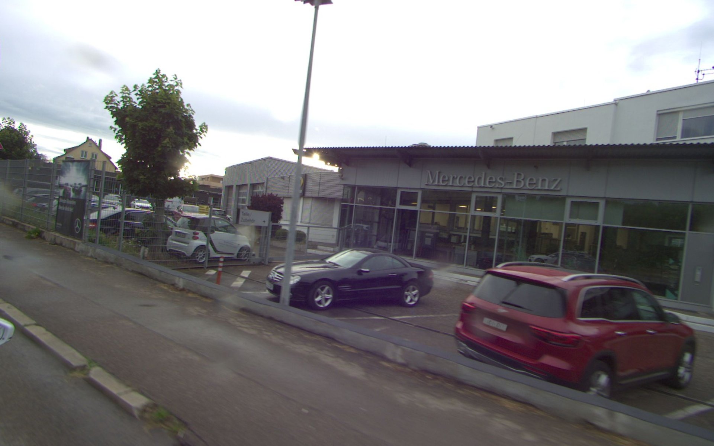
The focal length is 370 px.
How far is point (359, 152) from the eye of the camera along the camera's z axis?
58.9 feet

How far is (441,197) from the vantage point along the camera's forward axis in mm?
22196

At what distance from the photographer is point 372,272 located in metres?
8.81

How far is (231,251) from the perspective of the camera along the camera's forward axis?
1328cm

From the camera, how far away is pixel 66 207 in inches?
357

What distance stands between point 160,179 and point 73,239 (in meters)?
2.80

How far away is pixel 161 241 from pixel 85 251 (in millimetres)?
3451

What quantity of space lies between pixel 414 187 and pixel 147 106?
11082 mm

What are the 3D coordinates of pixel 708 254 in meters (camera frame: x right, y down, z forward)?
(11.45, 0.68, 12.00)

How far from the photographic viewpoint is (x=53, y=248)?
873cm

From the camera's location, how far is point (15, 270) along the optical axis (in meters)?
6.19

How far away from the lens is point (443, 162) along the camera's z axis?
650 inches

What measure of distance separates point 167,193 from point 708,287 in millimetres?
17732

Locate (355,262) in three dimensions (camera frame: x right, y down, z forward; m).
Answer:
(-0.10, 0.79, 10.32)

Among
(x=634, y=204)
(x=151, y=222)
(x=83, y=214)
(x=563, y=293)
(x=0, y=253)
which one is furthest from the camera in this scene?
(x=634, y=204)

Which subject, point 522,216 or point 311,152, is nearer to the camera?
point 522,216

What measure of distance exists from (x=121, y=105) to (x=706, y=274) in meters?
19.2

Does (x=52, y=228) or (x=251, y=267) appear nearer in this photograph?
(x=52, y=228)

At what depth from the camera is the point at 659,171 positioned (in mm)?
12594

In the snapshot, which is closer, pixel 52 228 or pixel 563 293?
pixel 563 293

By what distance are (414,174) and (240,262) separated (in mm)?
8805

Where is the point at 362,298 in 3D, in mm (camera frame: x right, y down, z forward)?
(89, 1492, 8666)

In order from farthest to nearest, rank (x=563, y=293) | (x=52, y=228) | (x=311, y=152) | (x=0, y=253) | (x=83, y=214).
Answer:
(x=311, y=152)
(x=52, y=228)
(x=83, y=214)
(x=0, y=253)
(x=563, y=293)
